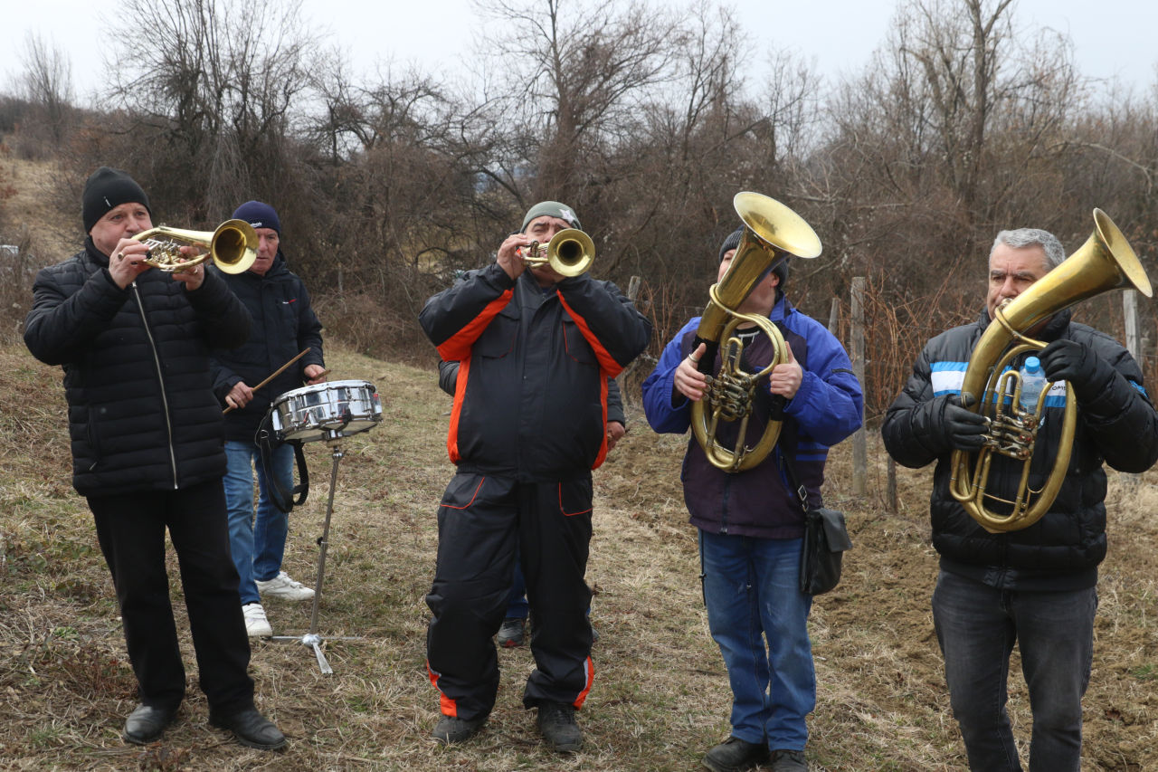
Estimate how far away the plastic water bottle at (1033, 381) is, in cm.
273.2
